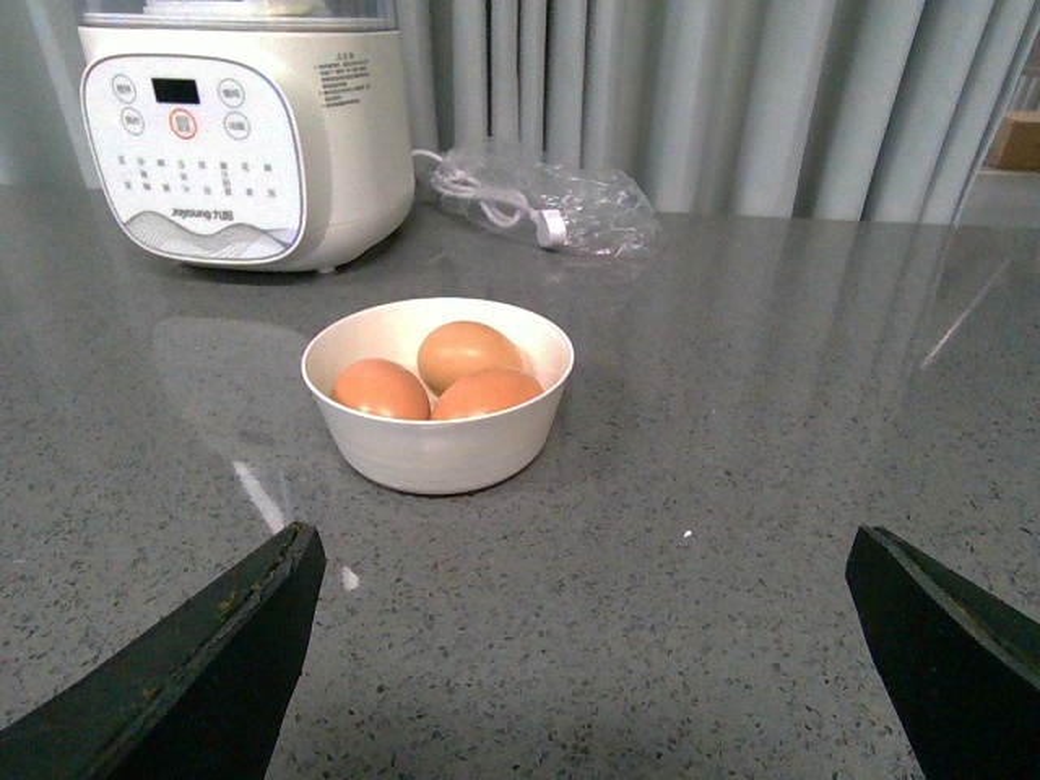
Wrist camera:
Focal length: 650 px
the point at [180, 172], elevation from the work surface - 3 in
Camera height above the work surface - 7 in
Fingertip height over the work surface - 4 in
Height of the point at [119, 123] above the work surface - 4 in
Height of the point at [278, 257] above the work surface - 1 in
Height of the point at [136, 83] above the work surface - 5 in
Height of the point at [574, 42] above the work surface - 6 in
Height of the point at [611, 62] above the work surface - 5 in
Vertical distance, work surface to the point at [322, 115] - 5 in
